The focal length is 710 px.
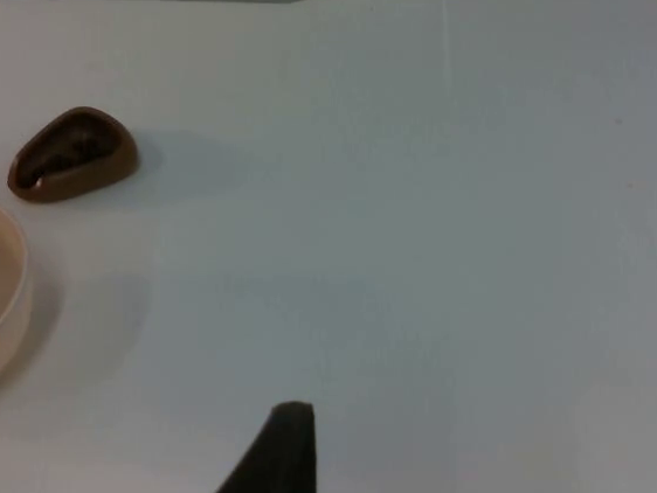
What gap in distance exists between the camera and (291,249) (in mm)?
500

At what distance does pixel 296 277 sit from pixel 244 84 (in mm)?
224

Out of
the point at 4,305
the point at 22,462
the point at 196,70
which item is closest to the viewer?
the point at 22,462

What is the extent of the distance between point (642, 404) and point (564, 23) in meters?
0.411

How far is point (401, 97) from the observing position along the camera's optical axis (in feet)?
2.010

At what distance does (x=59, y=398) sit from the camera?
0.425 m

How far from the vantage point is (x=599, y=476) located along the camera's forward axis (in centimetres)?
38.6

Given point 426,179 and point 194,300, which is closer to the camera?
point 194,300

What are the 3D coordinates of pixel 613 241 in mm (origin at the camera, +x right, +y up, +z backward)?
(200, 4, -500)

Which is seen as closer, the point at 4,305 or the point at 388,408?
the point at 388,408

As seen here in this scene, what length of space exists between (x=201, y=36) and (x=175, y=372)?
14.38 inches

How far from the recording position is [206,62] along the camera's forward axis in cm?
65.0

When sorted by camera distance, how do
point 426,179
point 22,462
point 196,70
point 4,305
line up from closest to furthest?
point 22,462 < point 4,305 < point 426,179 < point 196,70

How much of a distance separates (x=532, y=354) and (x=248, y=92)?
0.333 metres

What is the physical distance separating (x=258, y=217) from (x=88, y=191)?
130 mm

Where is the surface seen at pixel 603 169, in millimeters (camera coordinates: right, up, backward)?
(212, 59, -549)

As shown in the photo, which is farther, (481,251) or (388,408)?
(481,251)

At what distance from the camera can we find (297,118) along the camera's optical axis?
0.597m

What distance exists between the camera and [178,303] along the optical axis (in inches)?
18.52

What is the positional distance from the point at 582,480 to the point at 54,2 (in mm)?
641

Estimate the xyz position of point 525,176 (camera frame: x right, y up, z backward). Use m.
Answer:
(0.151, 0.053, -0.545)

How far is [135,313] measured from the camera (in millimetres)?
465

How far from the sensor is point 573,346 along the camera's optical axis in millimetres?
442
